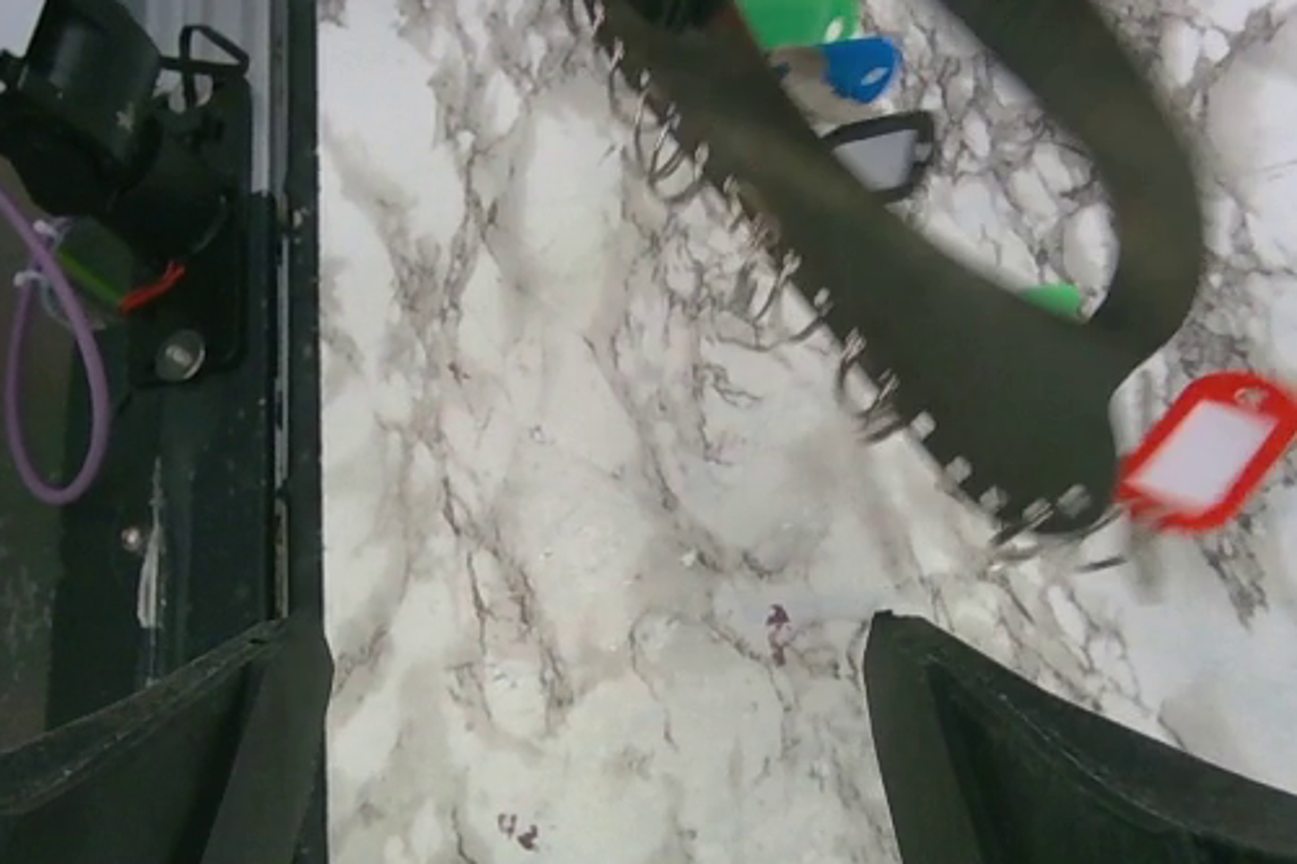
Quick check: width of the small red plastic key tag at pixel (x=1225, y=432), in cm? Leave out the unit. 2.1
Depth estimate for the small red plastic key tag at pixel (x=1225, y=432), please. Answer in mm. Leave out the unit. 200
